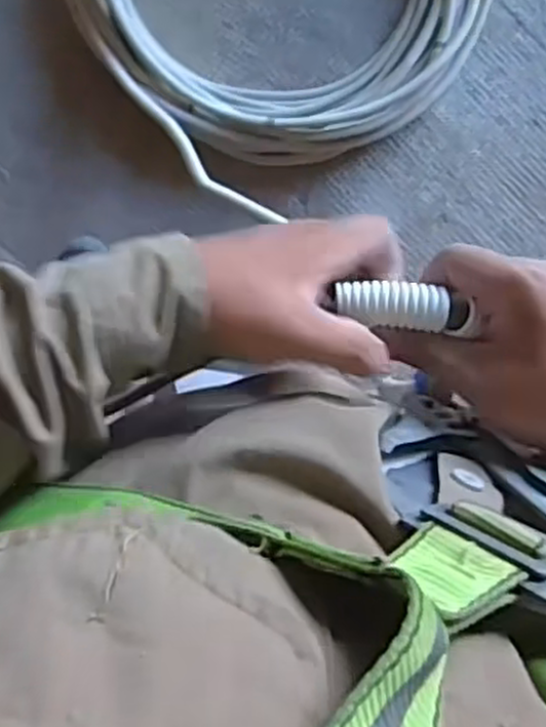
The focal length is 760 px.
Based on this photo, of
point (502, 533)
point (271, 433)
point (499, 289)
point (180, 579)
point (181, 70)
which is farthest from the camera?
point (181, 70)

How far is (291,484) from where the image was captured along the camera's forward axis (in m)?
0.332

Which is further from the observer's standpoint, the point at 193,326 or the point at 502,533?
the point at 193,326

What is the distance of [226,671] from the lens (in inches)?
7.67

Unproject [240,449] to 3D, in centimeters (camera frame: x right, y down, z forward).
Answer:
(-1.4, 3.5, 34.0)

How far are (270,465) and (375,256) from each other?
0.142m

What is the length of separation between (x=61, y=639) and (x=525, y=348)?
0.891 ft

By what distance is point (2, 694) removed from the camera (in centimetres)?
17.5

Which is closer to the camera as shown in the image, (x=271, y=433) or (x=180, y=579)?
(x=180, y=579)

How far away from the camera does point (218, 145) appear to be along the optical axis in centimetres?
133.3

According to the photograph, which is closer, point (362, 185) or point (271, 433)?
point (271, 433)

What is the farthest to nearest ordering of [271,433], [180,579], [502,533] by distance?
[271,433]
[502,533]
[180,579]

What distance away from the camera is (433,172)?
1.452 m

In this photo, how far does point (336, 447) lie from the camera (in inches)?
13.30

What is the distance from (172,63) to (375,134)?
0.404 meters

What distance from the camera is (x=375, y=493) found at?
0.322 m

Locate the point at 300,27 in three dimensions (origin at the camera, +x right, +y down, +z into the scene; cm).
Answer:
(5.4, -64.1, 136.2)

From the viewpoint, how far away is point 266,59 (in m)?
1.368

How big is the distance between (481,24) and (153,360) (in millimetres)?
1283

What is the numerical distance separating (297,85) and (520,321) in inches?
43.97

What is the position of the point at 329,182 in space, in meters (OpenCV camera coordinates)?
(0.111, -0.353, 1.439)

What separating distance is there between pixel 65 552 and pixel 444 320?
10.03 inches

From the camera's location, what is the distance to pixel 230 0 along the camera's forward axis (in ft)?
4.423
